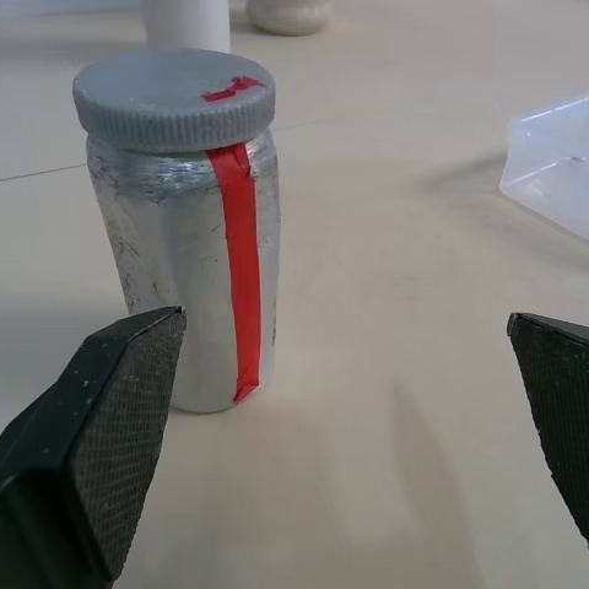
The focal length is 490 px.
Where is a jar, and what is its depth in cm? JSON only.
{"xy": [183, 156], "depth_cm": 10.4}
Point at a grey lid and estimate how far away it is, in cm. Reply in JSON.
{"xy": [147, 101], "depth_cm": 10.1}
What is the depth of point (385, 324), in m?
0.192
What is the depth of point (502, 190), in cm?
27.5
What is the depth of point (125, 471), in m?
0.071
